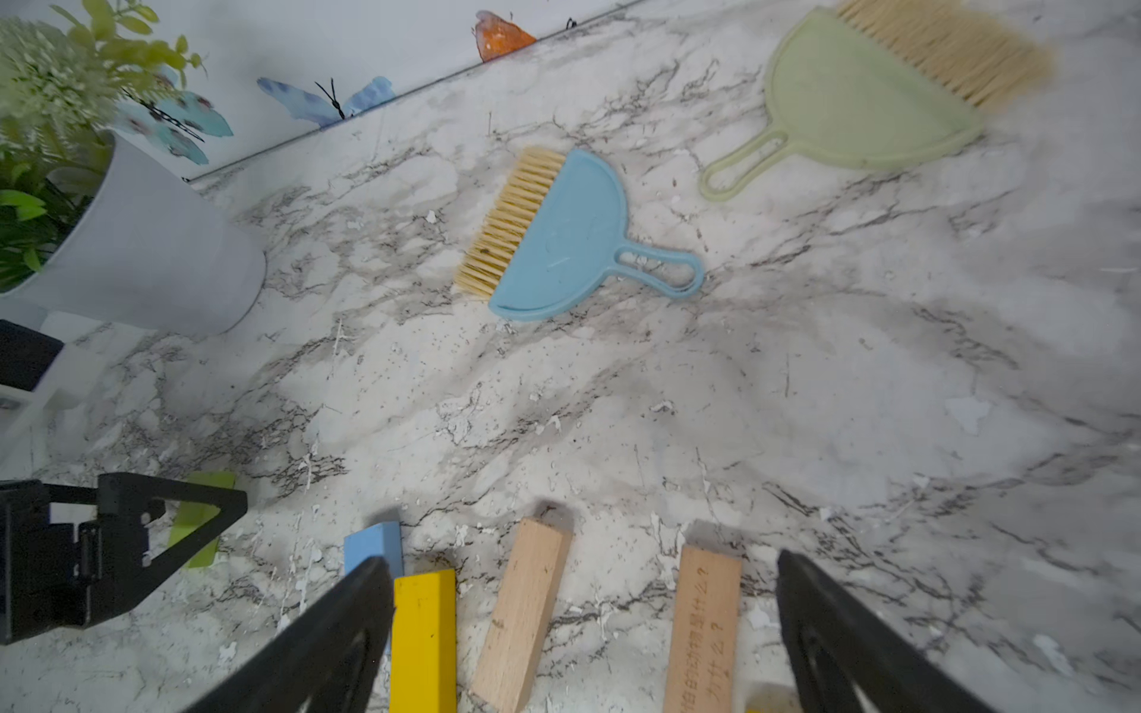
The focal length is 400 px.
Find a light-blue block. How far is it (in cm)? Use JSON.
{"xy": [378, 540], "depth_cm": 22.6}
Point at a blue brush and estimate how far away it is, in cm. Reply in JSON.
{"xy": [544, 254], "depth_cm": 26.1}
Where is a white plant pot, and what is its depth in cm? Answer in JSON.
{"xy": [152, 263], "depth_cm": 27.8}
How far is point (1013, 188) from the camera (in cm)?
18.9
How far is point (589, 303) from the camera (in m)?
0.246
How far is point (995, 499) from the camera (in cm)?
15.8
